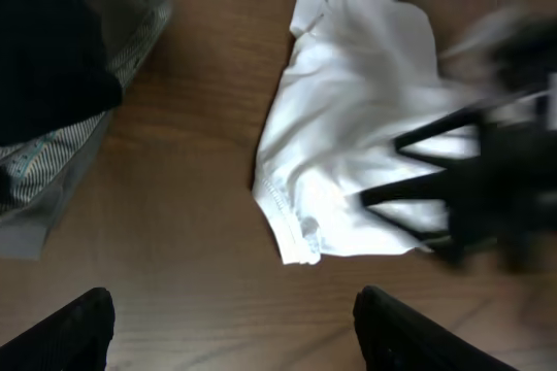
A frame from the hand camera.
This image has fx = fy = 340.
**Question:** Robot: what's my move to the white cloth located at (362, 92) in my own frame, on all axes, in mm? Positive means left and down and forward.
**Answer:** [-134, -6, 290]

